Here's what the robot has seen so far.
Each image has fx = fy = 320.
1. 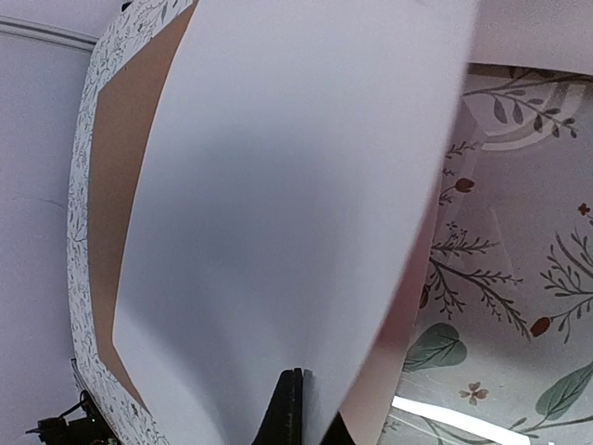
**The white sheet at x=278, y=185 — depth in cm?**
16.6 centimetres

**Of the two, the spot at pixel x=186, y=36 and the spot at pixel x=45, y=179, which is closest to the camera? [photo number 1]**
the spot at pixel x=186, y=36

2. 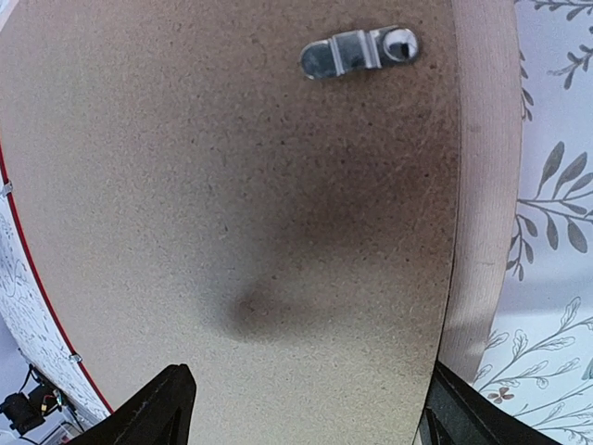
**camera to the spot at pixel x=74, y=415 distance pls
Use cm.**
51.9 centimetres

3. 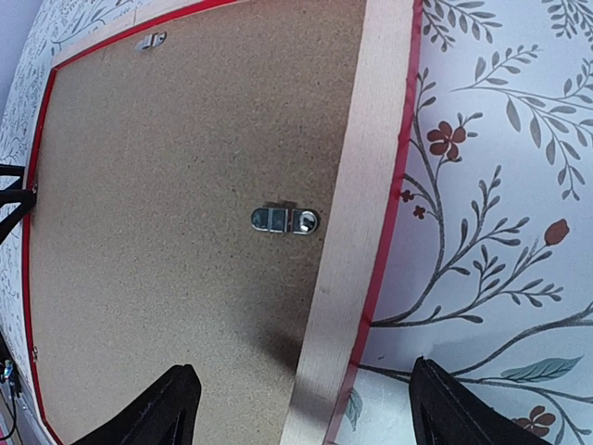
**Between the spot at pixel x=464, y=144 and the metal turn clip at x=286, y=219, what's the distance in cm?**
6.5 centimetres

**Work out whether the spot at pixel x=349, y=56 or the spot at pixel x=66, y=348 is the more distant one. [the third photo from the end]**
the spot at pixel x=66, y=348

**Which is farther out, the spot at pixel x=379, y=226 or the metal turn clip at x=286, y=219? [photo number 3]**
the metal turn clip at x=286, y=219

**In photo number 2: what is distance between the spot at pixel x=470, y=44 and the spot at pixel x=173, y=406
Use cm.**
13.1 centimetres

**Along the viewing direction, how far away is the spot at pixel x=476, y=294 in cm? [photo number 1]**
10.4 centimetres

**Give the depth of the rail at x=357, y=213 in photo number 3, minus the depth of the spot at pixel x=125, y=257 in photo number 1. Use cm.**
-20.4 centimetres

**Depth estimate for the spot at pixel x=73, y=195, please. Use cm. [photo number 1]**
47.8 centimetres

